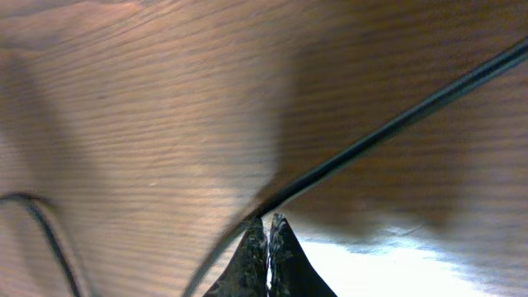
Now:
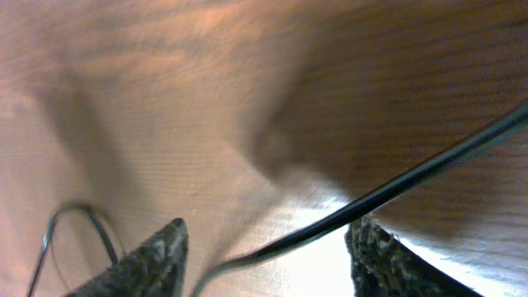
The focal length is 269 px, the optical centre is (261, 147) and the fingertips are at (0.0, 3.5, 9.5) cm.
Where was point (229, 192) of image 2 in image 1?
[194, 153]
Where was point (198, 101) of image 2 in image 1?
[156, 54]
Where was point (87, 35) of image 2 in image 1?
out of view
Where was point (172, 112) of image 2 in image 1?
[127, 68]
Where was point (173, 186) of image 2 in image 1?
[129, 154]
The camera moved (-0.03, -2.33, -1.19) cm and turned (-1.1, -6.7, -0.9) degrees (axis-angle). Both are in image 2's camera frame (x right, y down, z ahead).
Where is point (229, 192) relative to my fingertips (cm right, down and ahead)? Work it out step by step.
Same point in image 1: (194, 153)
Lens distortion: small
With the camera's turn undone = (194, 153) rotated by (1.1, 6.7, 0.9) degrees = (227, 147)
Shift in y = 147 - 192 = -45 px
Pixels from centre = 147 - 147 = 0 px
Depth = (focal length * move down - pixels from centre * move ahead) / shift = (269 * (-2.33) - 0 * (-1.19)) / (-45) = (-626.77 - 0) / (-45) = -626.77 / (-45) = 13.9 cm
Right of the camera = (x - centre x) * depth / focal length = (229 - 261) * 13.9 / 269 = -1.7 cm
Down from the camera = (y - centre y) * depth / focal length = (192 - 147) * 13.9 / 269 = 2.3 cm
From the fingertips = (right, down, depth) - fingertips = (-1.7, 2.3, 13.9) - (0.0, 3.5, 9.5) = (-1.7, -1.2, 4.4) cm
Between the fingers? no
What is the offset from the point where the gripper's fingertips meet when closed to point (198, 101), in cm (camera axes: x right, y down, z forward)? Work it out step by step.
Same point in image 1: (156, 54)
Lens distortion: small
With the camera's turn undone = (156, 54) rotated by (1.1, 6.7, 0.9) degrees = (192, 50)
Shift in y = 50 - 101 = -51 px
Pixels from centre = 50 - 147 = -97 px
Depth = (focal length * move down - pixels from centre * move ahead) / shift = (269 * (-2.33) - (-97) * (-1.19)) / (-51) = (-626.77 - 115.43) / (-51) = -742.2 / (-51) = 14.6 cm
Right of the camera = (x - centre x) * depth / focal length = (198 - 261) * 14.6 / 269 = -3.4 cm
Down from the camera = (y - centre y) * depth / focal length = (101 - 147) * 14.6 / 269 = -2.5 cm
From the fingertips = (right, down, depth) - fingertips = (-3.4, -2.5, 14.6) - (0.0, 3.5, 9.5) = (-3.4, -6.0, 5.1) cm
Between the fingers? no
